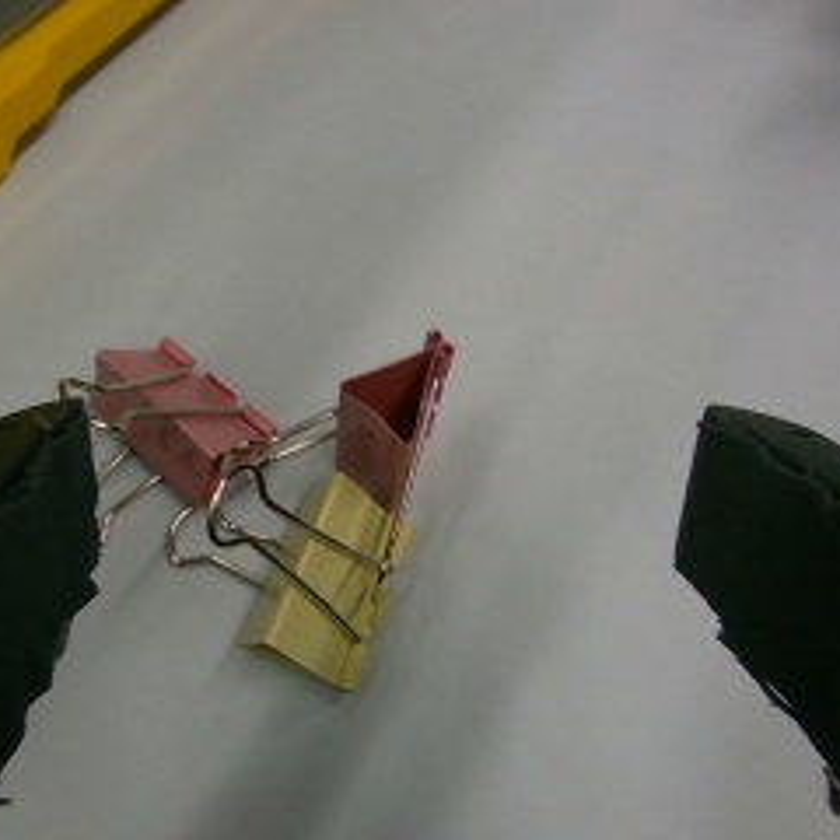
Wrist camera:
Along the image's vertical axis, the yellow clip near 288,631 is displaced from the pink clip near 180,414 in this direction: down.
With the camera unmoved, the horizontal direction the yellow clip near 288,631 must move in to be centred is right.
